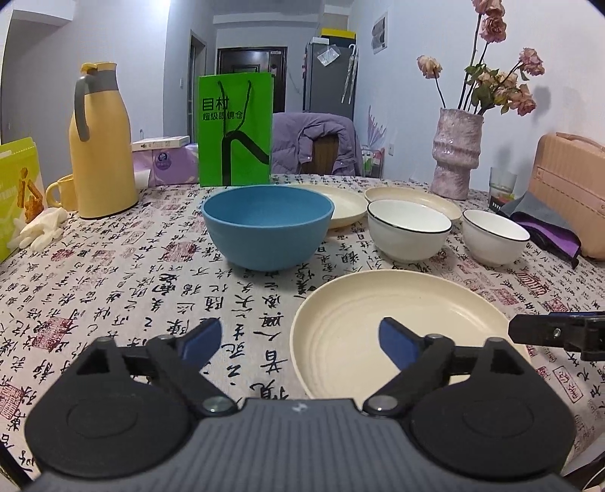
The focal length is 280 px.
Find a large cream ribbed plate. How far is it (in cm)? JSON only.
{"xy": [339, 359], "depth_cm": 21.2}
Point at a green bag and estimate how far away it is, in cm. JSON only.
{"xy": [236, 103], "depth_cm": 57.6}
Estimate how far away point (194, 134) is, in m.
3.67
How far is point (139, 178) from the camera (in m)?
0.60
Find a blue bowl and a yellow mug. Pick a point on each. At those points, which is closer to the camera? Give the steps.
Blue bowl: at (265, 228), depth ≈ 25.3 cm
Yellow mug: at (68, 197), depth ≈ 48.7 cm
Compare the depths: 25.3 < 48.7
Closer: blue bowl
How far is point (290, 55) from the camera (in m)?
4.06
